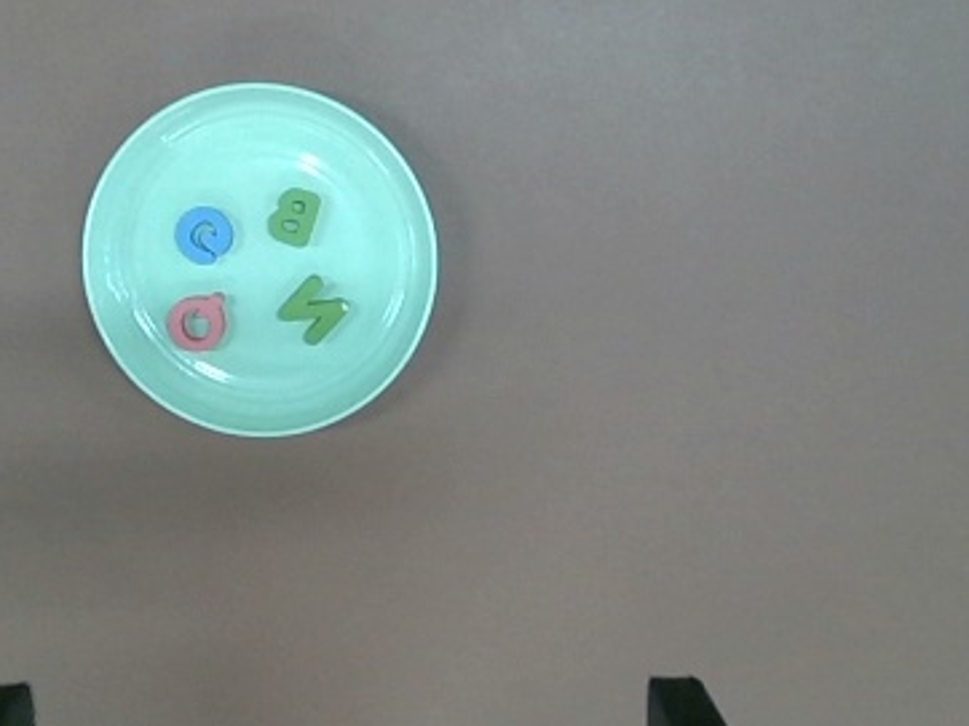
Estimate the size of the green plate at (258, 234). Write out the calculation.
Actual span ≈ 19.7 cm
Edges: (259, 84), (259, 435)
Span in pixels = 435 − 84 = 351 px
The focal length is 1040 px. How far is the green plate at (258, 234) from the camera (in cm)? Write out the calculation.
Distance = focal length × actual span ÷ span in pixels = 1040 × 19.7 ÷ 351 = 58.4 cm
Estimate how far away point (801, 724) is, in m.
0.64
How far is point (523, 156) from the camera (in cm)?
59.1
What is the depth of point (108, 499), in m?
0.62
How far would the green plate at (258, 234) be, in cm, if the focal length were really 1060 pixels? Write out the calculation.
Distance = focal length × actual span ÷ span in pixels = 1060 × 19.7 ÷ 351 = 59.5 cm
